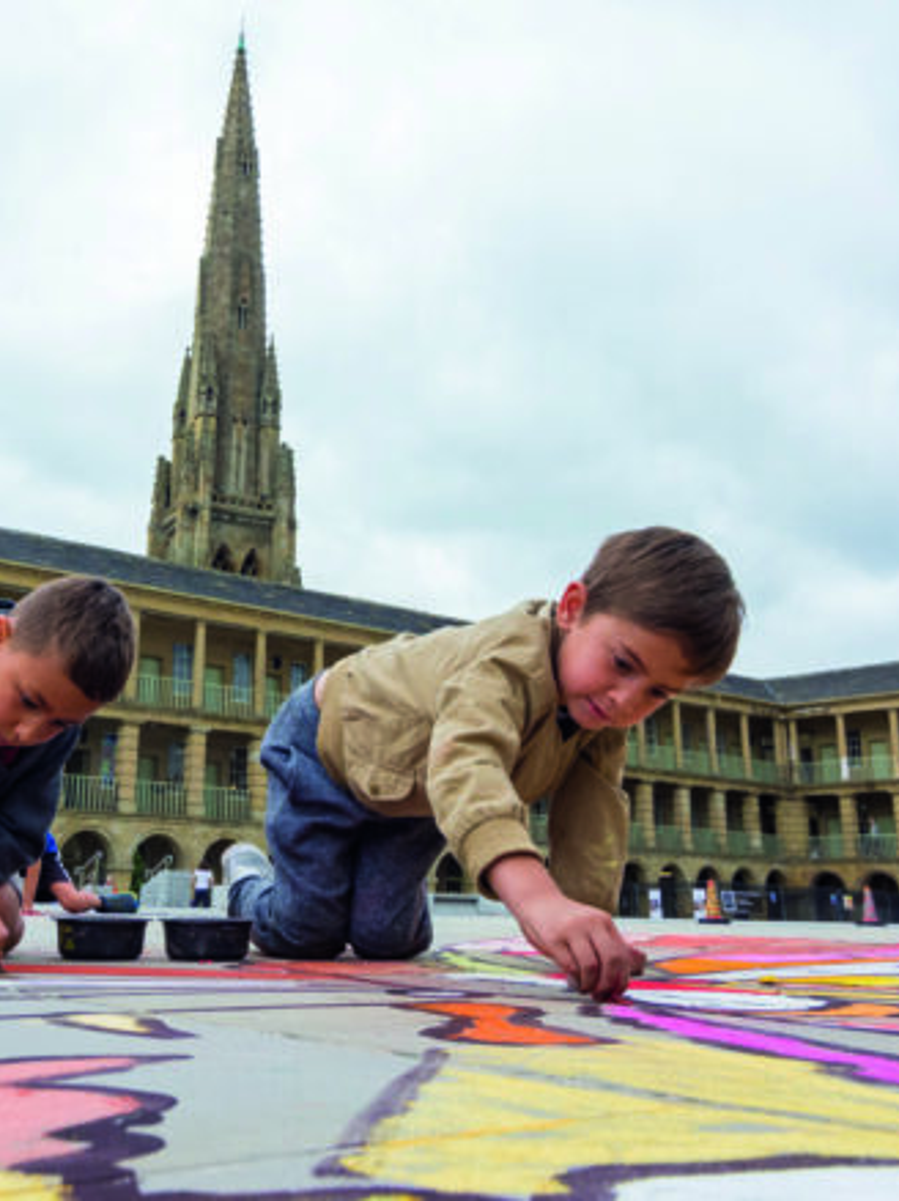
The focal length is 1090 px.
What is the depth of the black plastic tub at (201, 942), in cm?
338.9
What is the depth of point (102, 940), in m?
3.168
